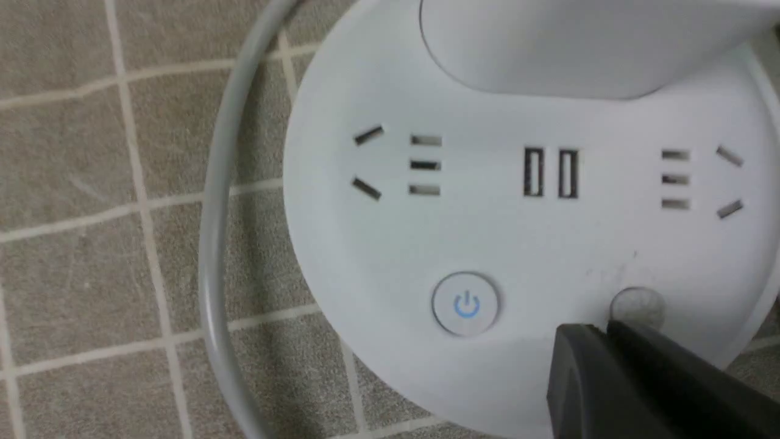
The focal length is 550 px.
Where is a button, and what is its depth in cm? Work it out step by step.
Pixel: (464, 293)
Edge pixels: (432, 304), (498, 304)
Size in pixels = 498 − 432 = 66 px
Actual size ≈ 1.5 cm
Distance from the camera = focal length × actual size / size in pixels = 550 × 1.5 / 66 = 12.5 cm
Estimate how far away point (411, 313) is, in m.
0.132
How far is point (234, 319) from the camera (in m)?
0.157
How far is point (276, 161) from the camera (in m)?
0.162
